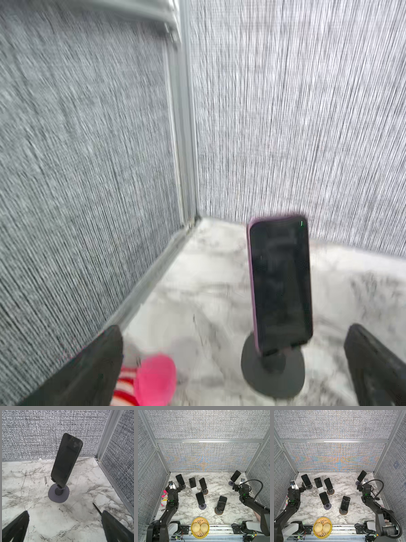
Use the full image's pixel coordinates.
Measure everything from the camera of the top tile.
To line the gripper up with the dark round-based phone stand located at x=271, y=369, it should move 5.2 centimetres right and 21.5 centimetres down.
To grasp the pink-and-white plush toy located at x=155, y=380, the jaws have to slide left.
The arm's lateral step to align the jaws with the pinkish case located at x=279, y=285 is 5.4 centimetres right.
